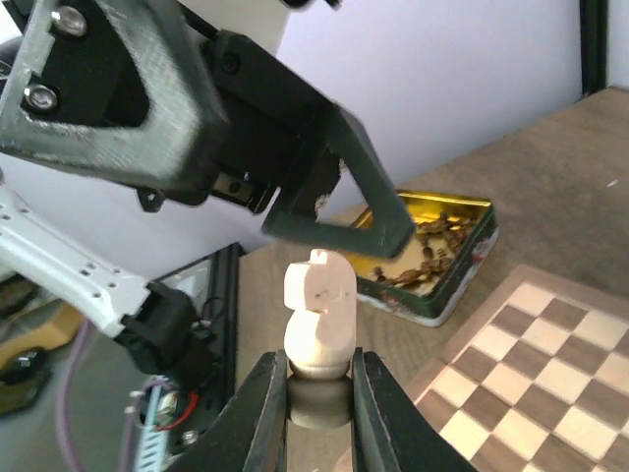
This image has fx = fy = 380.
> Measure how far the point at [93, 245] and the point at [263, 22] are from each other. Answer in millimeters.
Approximately 720 millimeters.
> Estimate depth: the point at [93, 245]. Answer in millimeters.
Approximately 739 millimeters.
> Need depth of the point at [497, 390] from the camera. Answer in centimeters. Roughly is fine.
Approximately 33 centimeters.
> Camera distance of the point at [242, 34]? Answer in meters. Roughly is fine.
Approximately 0.14 meters.
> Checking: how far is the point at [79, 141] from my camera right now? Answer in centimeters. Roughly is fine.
Approximately 10 centimeters.
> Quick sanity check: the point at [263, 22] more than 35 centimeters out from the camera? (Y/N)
N.
